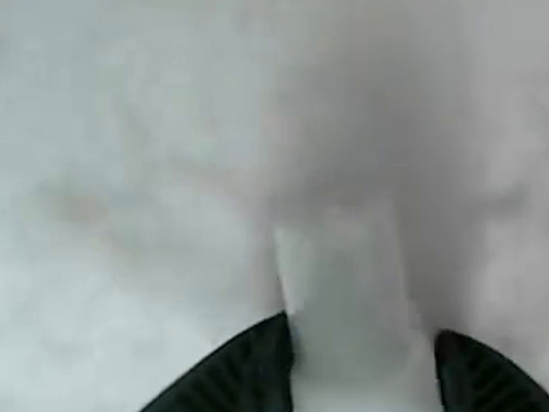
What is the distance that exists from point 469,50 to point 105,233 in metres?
0.067

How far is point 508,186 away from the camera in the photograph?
0.121 metres

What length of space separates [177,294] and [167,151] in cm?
2.7

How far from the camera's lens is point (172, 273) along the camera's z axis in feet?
0.431

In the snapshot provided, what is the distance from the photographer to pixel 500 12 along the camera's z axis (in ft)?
0.356

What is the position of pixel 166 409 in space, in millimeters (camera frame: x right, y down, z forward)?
(-15, 28, 105)

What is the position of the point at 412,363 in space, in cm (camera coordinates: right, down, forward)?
(2.3, 2.7, 12.4)

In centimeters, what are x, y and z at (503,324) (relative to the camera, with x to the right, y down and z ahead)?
(4.2, 2.2, 13.2)

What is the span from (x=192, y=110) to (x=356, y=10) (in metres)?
0.030

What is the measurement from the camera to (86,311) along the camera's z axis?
134 mm

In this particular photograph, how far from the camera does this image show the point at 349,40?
113mm

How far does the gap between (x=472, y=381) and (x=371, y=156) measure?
0.040m

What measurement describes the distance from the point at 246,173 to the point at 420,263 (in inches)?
1.37

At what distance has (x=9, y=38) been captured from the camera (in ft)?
0.377

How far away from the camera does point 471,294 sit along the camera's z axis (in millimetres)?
131

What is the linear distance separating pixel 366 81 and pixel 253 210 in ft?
0.097

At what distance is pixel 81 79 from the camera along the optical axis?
116 mm

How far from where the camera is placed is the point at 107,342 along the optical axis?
0.136 m
